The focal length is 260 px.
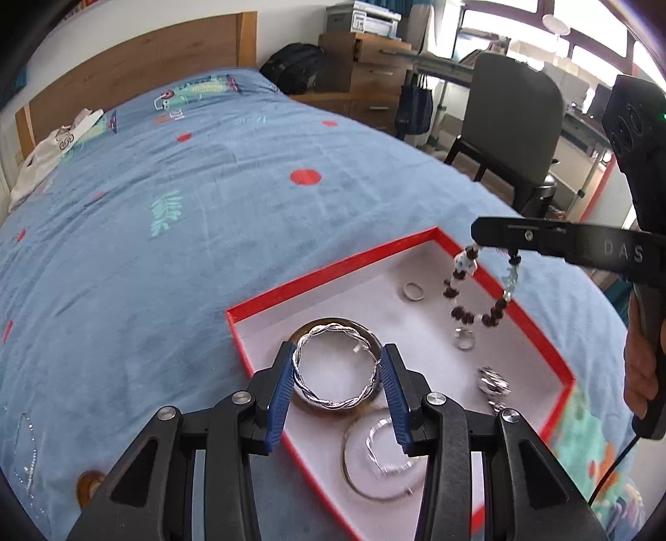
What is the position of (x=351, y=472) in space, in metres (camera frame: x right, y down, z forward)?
(0.008, 0.121, 0.131)

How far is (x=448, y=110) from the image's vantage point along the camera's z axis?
1339mm

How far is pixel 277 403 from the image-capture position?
0.079 m

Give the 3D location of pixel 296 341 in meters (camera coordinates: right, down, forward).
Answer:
(-0.030, 0.043, 0.182)

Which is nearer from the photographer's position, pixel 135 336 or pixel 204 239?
pixel 135 336

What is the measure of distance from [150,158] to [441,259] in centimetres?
57.1

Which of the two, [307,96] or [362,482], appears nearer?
[362,482]

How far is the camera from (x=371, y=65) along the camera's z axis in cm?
111.9

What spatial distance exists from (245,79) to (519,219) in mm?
1249

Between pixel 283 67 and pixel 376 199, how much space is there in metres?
1.328

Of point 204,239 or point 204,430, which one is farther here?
point 204,239

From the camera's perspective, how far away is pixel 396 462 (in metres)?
0.137

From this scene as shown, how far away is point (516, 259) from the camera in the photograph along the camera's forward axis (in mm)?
132

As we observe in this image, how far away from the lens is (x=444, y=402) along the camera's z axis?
0.239 ft

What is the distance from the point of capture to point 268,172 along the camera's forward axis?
13.58 inches

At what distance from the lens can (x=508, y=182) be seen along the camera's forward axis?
0.757 meters

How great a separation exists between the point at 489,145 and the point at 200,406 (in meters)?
1.107

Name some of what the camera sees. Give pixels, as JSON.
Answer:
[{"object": "printer", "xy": [367, 19]}]
